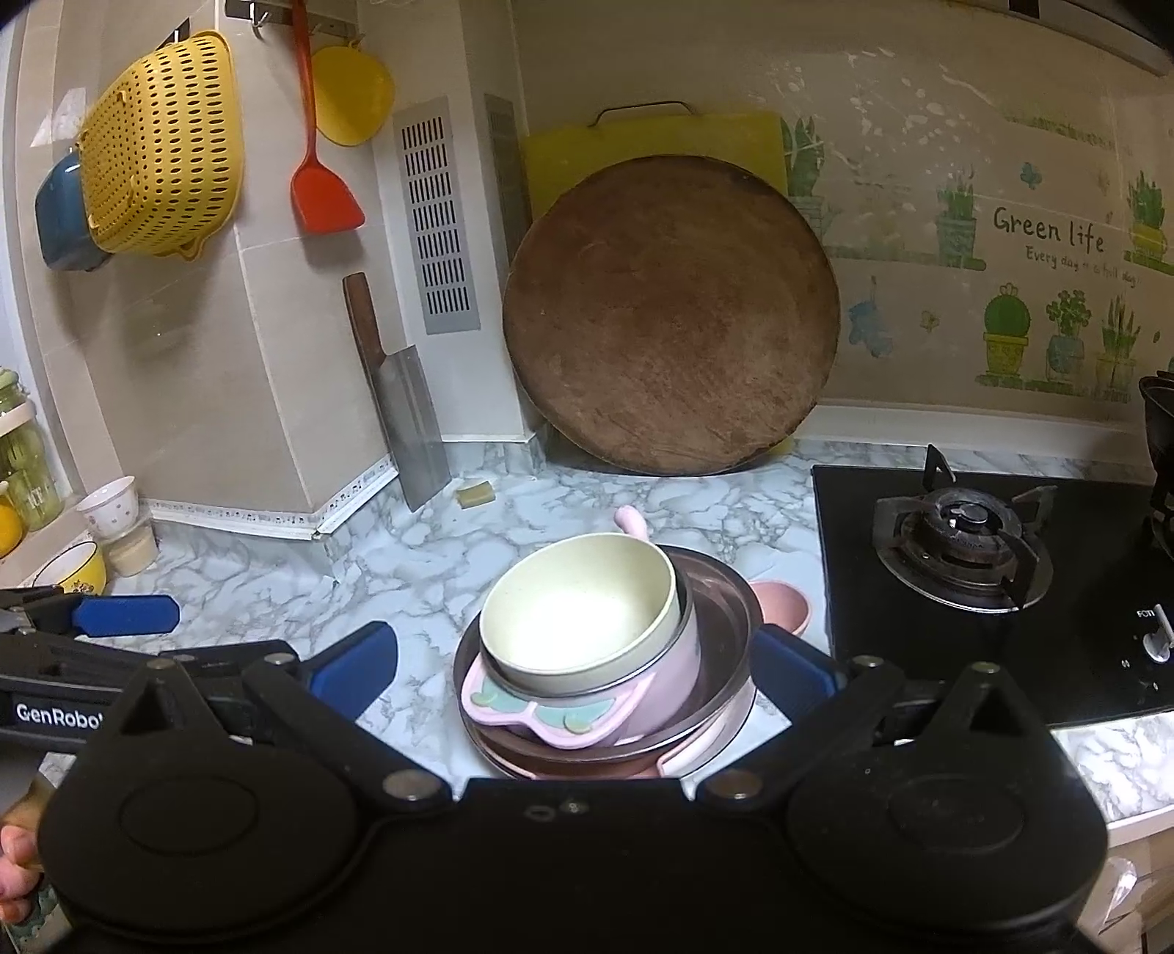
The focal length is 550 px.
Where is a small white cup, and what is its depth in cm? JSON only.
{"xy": [111, 508], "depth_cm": 56.8}
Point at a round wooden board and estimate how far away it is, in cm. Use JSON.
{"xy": [670, 319], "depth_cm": 57.5}
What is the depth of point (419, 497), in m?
0.69
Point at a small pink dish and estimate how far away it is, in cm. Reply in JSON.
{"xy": [784, 607], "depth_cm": 36.2}
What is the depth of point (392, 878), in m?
0.04
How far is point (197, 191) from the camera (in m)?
0.33
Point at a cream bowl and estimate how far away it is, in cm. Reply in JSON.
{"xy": [585, 610], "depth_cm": 33.6}
